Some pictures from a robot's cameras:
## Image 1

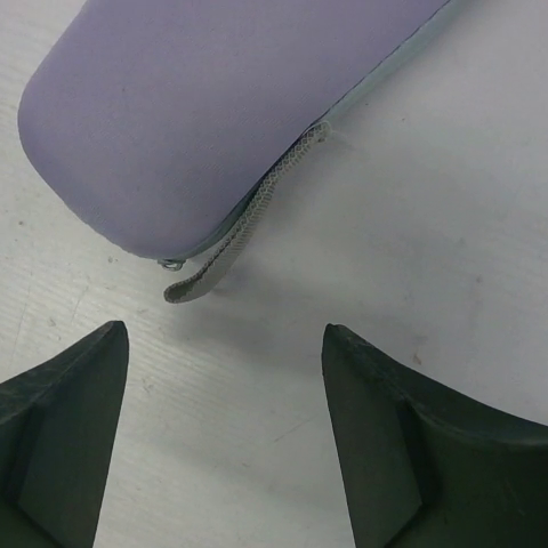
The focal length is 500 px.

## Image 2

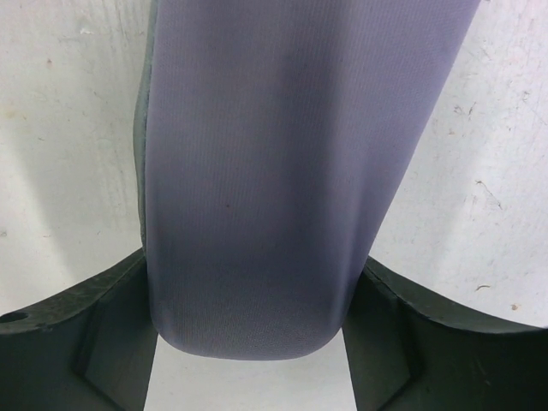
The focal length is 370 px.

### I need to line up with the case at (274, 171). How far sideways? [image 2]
0.7 cm right.

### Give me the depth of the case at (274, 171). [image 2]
Roughly 9.2 cm.

